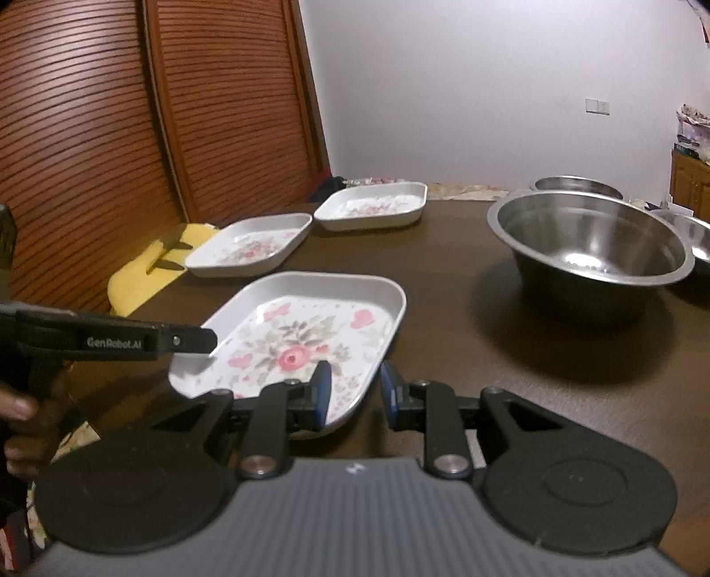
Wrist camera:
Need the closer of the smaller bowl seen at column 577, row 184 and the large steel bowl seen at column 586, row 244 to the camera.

Of the large steel bowl seen at column 586, row 244 and the smaller bowl seen at column 577, row 184, the one nearer the lens is the large steel bowl.

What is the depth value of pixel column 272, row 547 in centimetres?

The distance between the lens and pixel column 272, row 547 is 3.6 cm.

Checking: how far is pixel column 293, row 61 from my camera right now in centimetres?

Looking through the camera, pixel column 293, row 61 is about 110.0 cm away.

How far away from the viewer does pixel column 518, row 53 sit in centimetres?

Seen from the camera, pixel column 518, row 53 lies at a depth of 139.5 cm.

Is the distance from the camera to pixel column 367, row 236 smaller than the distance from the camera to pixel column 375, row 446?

no

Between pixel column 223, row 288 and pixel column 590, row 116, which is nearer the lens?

Comparing pixel column 590, row 116 and pixel column 223, row 288, the smaller distance from the camera belongs to pixel column 223, row 288.

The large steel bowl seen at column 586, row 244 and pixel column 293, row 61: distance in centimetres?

The direct distance between the large steel bowl seen at column 586, row 244 and pixel column 293, row 61 works out to 133.1 cm.

